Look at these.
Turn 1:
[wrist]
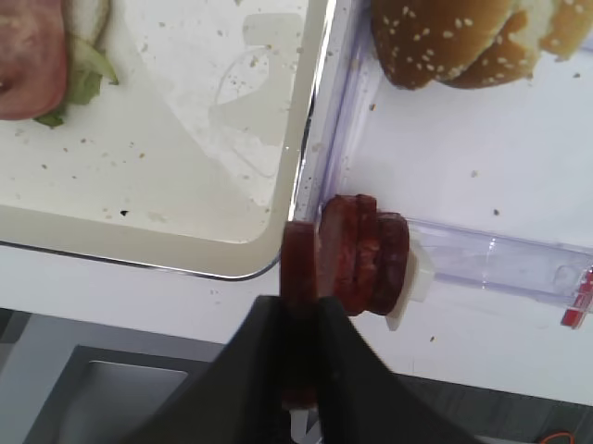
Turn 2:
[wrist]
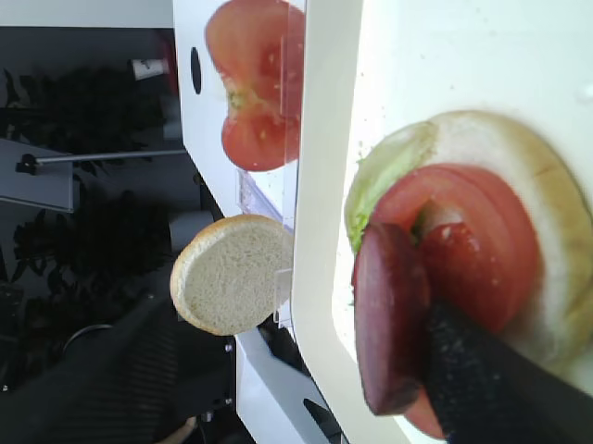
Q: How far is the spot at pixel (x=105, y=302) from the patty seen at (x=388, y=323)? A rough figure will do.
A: 152 inches
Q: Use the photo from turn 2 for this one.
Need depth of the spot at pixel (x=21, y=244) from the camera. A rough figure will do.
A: 131 inches
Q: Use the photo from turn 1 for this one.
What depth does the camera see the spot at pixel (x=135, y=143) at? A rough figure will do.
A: 9 inches
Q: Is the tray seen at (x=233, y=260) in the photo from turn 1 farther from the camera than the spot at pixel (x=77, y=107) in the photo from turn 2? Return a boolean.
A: false
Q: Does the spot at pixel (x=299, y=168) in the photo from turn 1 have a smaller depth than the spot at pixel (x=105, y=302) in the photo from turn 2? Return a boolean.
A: true
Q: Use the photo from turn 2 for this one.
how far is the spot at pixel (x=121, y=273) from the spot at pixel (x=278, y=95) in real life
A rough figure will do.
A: 145 inches
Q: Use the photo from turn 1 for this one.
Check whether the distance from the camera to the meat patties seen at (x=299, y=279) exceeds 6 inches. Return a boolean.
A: false
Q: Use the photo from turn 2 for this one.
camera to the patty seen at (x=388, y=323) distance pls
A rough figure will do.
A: 5 inches
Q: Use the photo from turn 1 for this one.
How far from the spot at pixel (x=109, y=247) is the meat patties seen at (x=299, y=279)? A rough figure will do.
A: 7 inches
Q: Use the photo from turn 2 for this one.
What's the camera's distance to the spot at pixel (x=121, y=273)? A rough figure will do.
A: 142 inches
